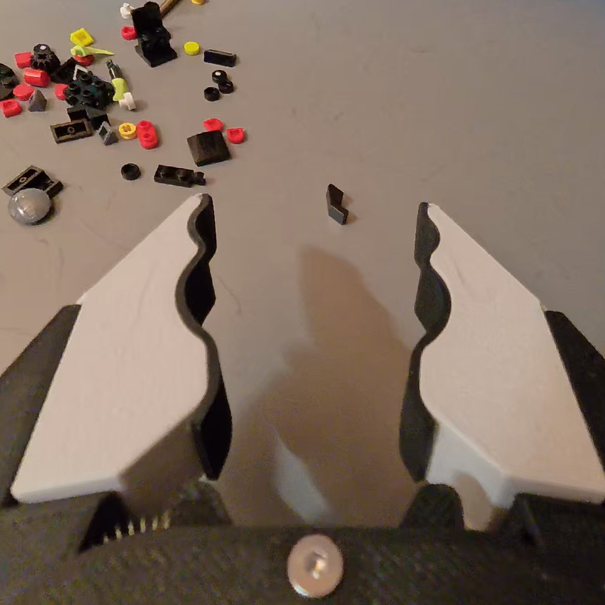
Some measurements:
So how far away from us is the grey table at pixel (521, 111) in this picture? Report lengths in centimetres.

24.7 cm.

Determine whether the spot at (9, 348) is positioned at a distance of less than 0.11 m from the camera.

No.

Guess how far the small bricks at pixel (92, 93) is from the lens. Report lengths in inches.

8.4 in.

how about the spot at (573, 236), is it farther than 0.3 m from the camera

No.

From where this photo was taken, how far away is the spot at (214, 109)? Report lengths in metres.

0.229 m.

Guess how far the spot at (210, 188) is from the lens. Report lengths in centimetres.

21.0 cm.

